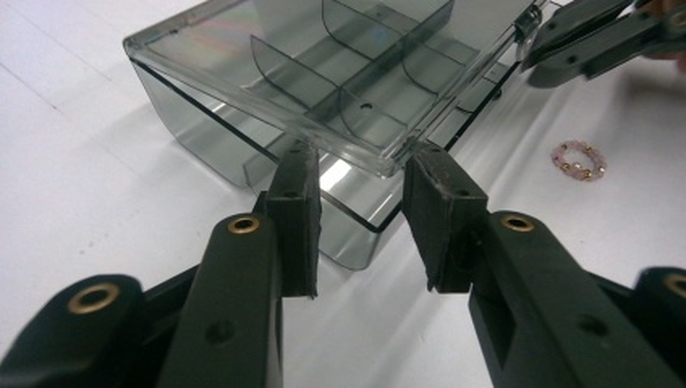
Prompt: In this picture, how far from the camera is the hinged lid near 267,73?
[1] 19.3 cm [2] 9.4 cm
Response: [1]

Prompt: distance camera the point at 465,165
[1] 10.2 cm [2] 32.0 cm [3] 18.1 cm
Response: [3]

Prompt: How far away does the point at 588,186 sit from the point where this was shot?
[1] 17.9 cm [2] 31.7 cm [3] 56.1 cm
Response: [1]

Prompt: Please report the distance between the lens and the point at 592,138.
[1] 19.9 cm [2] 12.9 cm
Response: [1]

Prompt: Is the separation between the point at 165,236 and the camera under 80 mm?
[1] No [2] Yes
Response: [1]

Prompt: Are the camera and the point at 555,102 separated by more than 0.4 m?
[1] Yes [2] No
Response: [2]

